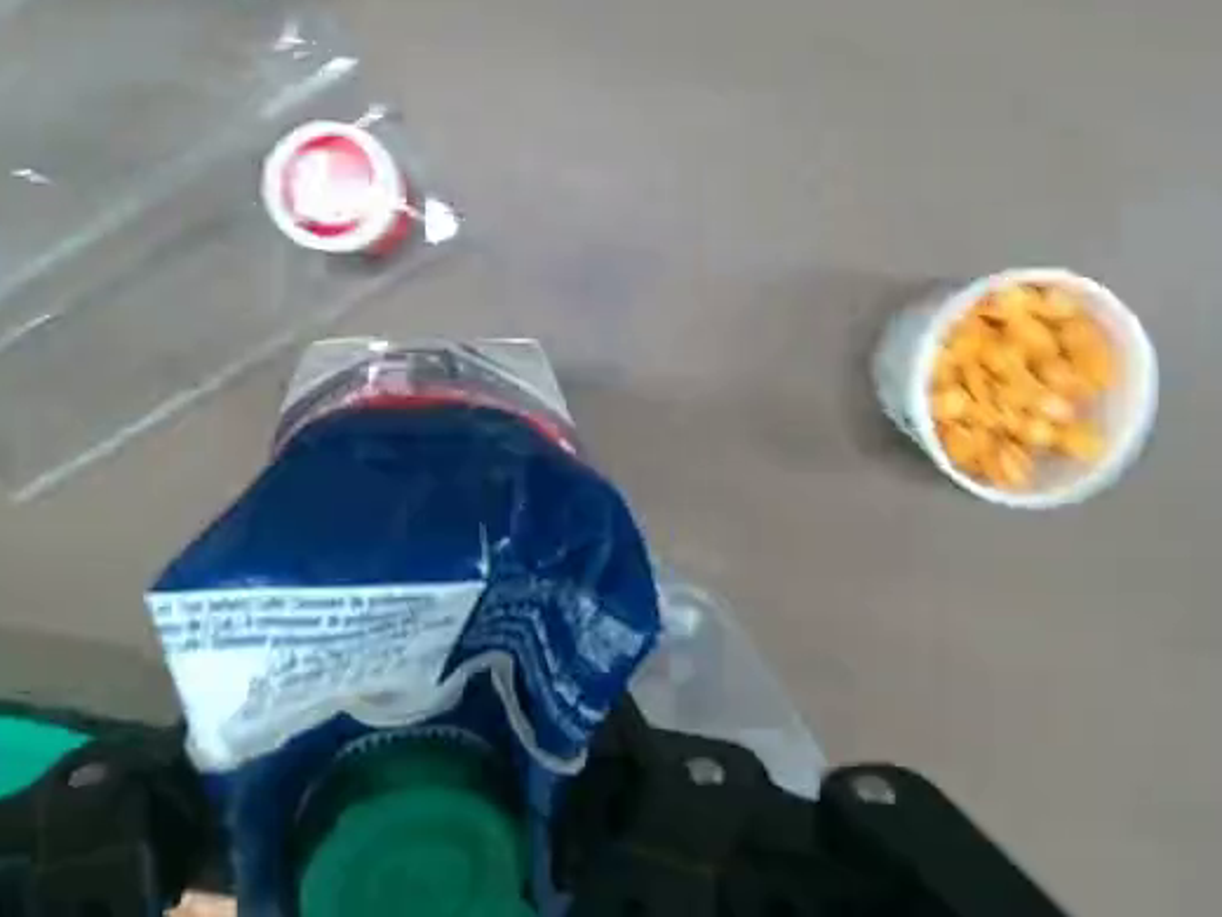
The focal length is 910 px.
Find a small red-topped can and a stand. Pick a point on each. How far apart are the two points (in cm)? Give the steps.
Small red-topped can: pixel (334, 184), depth ≈ 38.9 cm
Stand: pixel (34, 259), depth ≈ 50.4 cm
Offset in the image plane ≈ 18.9 cm
Depth offset = 50.4 - 38.9 = 11.5 cm
Distance = √(offset in the image plane² + depth offset²) = √(18.9² + 11.5²) = 22.1 cm
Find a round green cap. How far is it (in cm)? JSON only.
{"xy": [412, 833], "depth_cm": 9.4}
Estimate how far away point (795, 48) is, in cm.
48.8
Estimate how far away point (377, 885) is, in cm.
9.3
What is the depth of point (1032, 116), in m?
0.49
